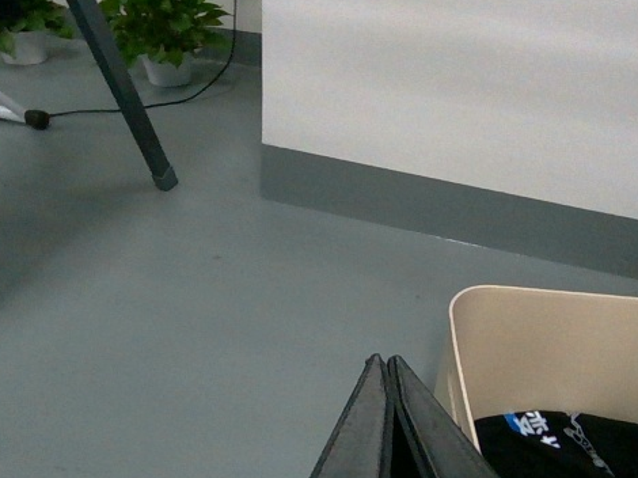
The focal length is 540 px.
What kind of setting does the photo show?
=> An indoor room with a smooth, painted-looking floor
Which is the closer of the two, the spot at pixel <387, 409> or the spot at pixel <173, 186>?
=> The spot at pixel <387, 409>
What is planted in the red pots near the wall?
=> The pots are white; they hold leafy green plants.
The black garment seen at <627, 462> and the spot at pixel <21, 125>: which is further from the camera?
=> The spot at pixel <21, 125>
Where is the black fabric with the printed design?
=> The black fabric is inside the beige bin.
